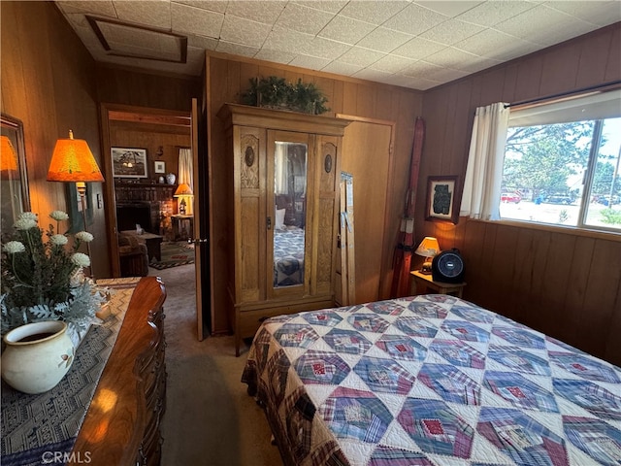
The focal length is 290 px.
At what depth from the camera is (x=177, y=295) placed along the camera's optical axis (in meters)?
3.91

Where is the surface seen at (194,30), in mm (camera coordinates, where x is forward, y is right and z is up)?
(2188, -862, 1504)

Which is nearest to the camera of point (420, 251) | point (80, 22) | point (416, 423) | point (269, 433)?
point (416, 423)

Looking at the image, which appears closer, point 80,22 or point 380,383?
point 380,383

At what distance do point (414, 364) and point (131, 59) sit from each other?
3412 millimetres

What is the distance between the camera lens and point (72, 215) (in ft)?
6.72

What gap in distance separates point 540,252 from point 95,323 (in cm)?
298

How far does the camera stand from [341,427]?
105 cm

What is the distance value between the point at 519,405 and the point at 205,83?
3.14m

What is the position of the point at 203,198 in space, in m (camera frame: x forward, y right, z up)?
(2.86, -1.04, 0.33)

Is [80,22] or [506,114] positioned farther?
[506,114]

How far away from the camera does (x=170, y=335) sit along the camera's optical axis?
2.90m

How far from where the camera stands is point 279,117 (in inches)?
93.1

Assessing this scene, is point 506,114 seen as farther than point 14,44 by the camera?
Yes

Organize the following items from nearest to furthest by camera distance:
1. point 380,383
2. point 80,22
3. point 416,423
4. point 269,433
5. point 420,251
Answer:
point 416,423 → point 380,383 → point 269,433 → point 80,22 → point 420,251

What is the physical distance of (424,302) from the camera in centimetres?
221

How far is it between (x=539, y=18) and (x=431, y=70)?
967mm

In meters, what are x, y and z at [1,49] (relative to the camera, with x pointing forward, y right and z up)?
(1.24, -1.31, 0.78)

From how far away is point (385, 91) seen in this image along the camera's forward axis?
3250 millimetres

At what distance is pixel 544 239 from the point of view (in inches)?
92.0

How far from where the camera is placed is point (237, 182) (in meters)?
2.36

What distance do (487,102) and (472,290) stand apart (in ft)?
5.90

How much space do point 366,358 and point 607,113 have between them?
2344mm
